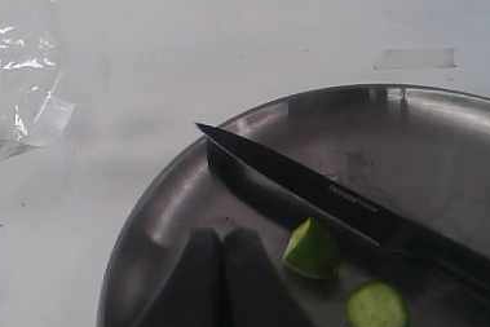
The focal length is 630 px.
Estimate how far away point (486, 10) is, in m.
0.43
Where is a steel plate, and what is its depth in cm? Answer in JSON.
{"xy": [488, 172], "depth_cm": 31.4}
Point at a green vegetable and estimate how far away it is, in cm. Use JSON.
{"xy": [312, 253], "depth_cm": 26.9}
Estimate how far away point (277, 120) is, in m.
0.35
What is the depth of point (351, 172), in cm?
32.2
